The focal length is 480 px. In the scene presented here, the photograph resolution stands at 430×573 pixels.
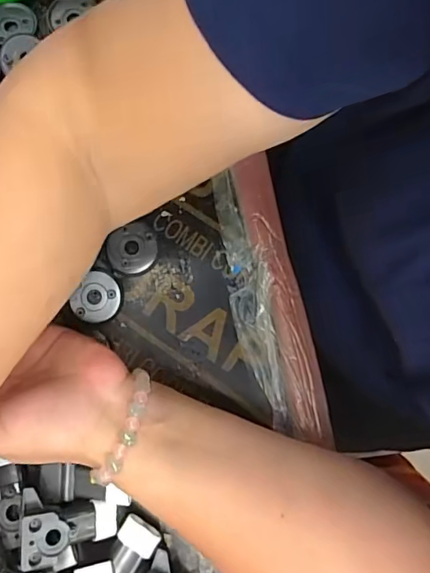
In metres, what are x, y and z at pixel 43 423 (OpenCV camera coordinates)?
(-0.096, 0.074, 0.258)

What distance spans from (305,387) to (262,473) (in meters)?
0.082

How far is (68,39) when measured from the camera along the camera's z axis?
0.695 feet

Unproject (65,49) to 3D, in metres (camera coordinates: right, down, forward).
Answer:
(-0.071, -0.113, 0.210)

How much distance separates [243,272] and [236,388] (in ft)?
0.280

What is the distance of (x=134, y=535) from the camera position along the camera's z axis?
33.0cm

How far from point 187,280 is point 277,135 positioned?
0.164 meters

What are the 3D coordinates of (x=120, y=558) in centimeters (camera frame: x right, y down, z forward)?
(-6.6, 17.8, 32.6)

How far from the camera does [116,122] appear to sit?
0.685 ft

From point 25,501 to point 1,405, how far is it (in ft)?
0.268

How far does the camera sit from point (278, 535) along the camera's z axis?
0.279m

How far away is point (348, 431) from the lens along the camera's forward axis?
0.491 meters

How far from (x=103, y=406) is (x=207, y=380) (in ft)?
0.358

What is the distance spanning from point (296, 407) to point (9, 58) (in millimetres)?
347

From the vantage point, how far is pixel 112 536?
0.332m

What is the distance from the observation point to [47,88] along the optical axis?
0.206 m

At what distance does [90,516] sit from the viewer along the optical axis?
325 mm

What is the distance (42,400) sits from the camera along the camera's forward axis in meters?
0.266
